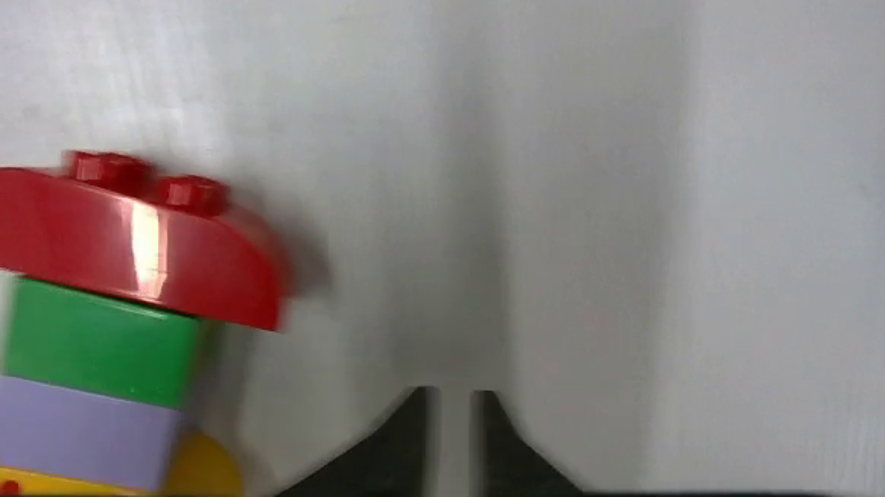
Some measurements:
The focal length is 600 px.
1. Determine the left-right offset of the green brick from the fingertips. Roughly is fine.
Left 3 inches.
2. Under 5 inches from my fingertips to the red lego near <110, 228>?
Yes.
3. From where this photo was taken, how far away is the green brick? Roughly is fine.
4 inches.
